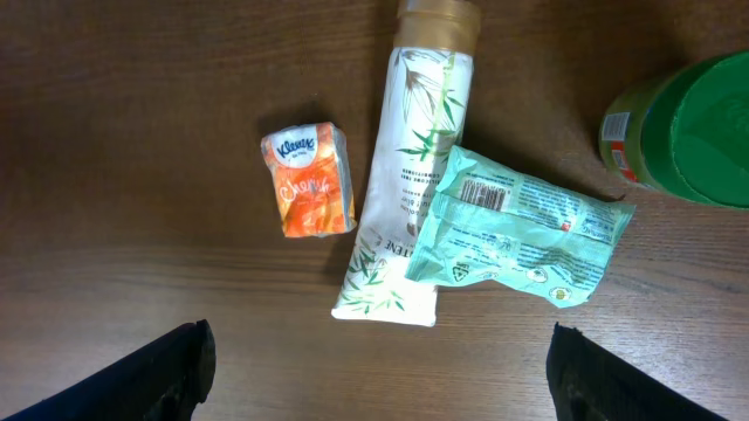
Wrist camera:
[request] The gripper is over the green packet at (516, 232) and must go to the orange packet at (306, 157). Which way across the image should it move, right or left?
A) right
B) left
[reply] B)
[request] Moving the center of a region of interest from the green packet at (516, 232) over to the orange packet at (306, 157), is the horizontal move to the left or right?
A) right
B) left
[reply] B)
